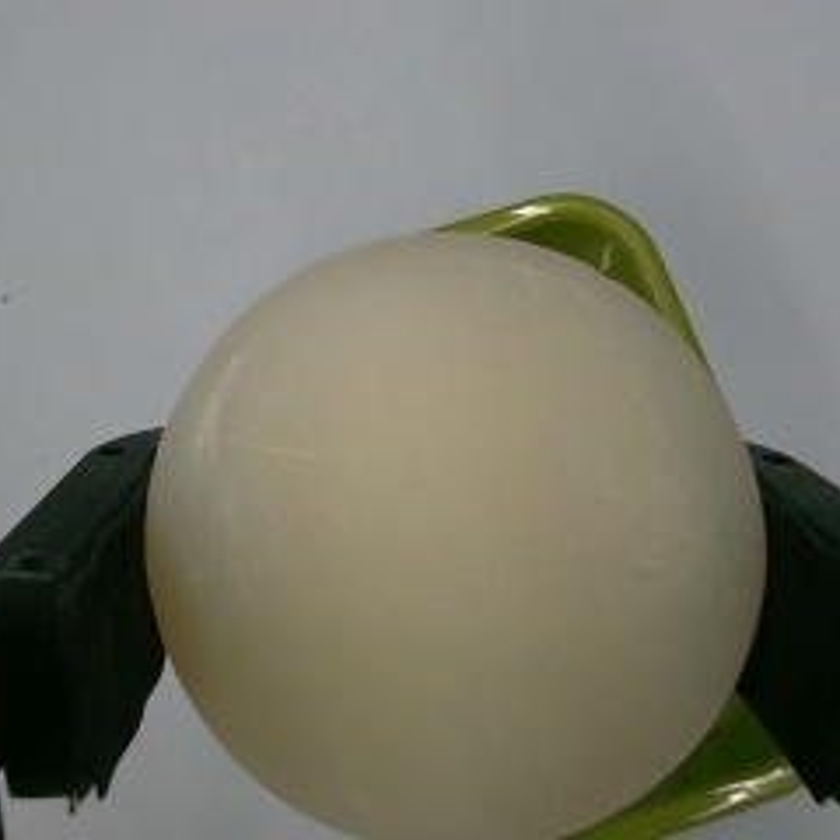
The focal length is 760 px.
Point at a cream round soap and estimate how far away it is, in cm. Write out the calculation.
Position in the image: (456, 530)
Edges: (148, 537), (761, 537)
Span in pixels = 761 − 148 = 613 px
Physical span ≈ 6.3 cm
Distance from the camera = focal length × physical span / span in pixels = 760 × 6.3 / 613 = 7.8 cm
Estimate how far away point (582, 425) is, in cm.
7.3
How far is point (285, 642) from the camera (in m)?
0.075
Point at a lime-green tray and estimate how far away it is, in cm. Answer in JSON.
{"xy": [736, 775], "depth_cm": 14.2}
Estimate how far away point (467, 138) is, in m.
0.212
